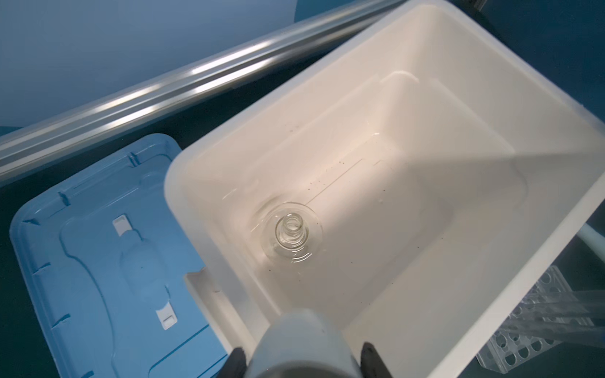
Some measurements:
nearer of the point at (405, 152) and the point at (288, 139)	The point at (288, 139)
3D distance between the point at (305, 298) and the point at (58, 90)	15.0 inches
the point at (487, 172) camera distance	12.1 inches
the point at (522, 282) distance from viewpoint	7.1 inches
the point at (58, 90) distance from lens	11.7 inches
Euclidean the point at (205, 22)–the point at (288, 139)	7.5 inches
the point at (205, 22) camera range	12.9 inches
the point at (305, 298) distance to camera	12.2 inches
